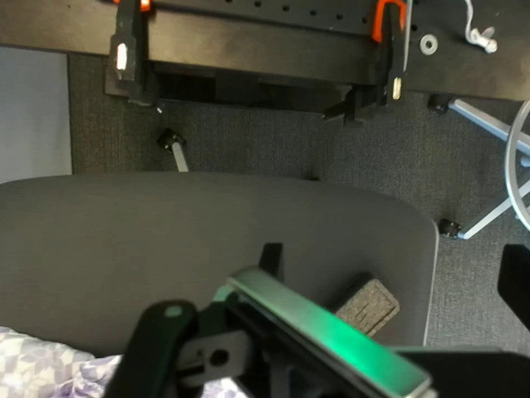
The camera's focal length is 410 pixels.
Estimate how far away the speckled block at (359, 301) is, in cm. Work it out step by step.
Actual size ~ 5.7 cm
Edges: (346, 287), (382, 326)
Size in the image = sqrt((382 - 346)**2 + (326 - 287)**2) = 53 px
Depth = focal length * actual size / size in the image = 410 * 5.7 / 53 = 44.1 cm
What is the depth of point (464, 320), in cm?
143.2
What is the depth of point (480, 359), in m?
0.09
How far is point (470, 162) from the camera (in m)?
1.32
